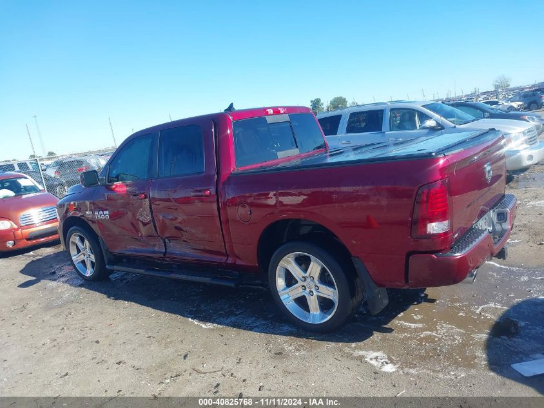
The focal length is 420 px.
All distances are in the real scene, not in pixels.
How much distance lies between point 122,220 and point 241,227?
2.01 meters

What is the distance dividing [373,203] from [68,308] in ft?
13.4

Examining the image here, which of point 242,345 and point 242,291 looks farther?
point 242,291

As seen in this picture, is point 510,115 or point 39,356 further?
point 510,115

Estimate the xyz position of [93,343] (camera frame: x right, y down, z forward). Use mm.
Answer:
(-1739, 1360, 4044)

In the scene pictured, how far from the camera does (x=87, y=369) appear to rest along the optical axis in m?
3.56

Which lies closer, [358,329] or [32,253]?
[358,329]

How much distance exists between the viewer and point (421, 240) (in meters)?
2.81

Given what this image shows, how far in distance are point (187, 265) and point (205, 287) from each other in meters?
0.60

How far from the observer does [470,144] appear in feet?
10.7

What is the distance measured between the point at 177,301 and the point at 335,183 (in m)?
2.64

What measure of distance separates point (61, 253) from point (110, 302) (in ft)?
12.4

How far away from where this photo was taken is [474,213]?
3.23 metres

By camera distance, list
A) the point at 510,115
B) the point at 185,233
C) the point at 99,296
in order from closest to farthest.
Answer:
the point at 185,233
the point at 99,296
the point at 510,115

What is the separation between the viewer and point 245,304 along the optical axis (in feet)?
14.5

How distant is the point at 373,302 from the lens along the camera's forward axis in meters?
3.19

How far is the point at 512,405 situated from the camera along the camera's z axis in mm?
2442

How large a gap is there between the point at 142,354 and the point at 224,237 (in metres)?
1.27

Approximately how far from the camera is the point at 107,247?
5533mm

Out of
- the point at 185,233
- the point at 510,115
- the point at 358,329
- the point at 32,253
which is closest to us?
the point at 358,329

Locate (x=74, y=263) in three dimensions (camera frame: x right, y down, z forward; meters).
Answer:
(-2.91, 0.87, 6.12)

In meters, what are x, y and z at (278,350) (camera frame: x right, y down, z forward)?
(0.06, 1.20, 3.41)

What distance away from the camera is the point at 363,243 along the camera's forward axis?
120 inches
